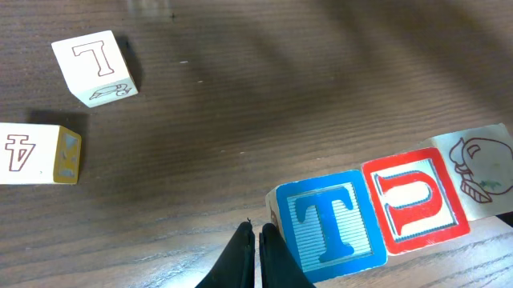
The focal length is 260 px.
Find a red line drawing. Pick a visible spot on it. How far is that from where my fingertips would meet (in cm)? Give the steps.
Where the fingertips would meet: pixel (255, 236), depth ≈ 9.5 cm
Red line drawing: pixel (481, 171), depth ≈ 8.9 cm
Ahead = object depth - fingertip depth = 8.9 - 9.5 = -0.6 cm
Right of the fingertips ≈ 7.8 cm
Down from the fingertips ≈ -2.4 cm
Distance = √(ahead² + right² + down²) = √((-0.6)² + 7.8² + (-2.4)²) = 8.2 cm
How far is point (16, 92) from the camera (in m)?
0.15
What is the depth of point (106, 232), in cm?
15.3
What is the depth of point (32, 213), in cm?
14.5
